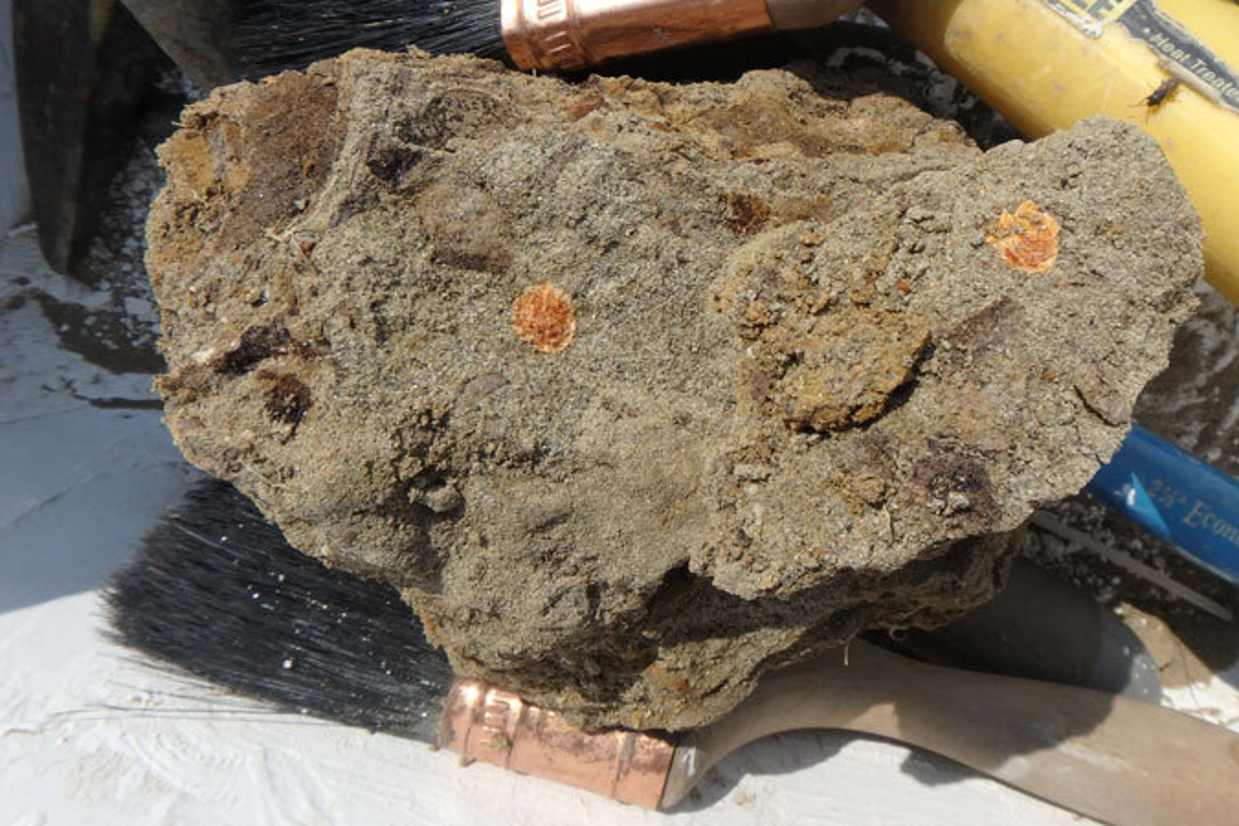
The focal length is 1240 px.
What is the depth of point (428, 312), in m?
0.165
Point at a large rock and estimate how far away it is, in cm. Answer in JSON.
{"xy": [654, 353], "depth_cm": 16.7}
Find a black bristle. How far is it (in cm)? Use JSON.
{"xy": [274, 621], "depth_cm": 23.1}
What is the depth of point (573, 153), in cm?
16.9
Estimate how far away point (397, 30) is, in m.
0.211
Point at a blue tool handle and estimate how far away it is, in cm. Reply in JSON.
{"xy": [1228, 529], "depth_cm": 25.1}
